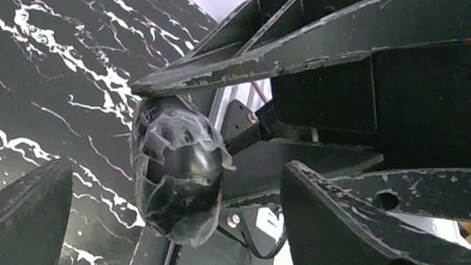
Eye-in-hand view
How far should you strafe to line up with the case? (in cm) That's 0.2 cm right.
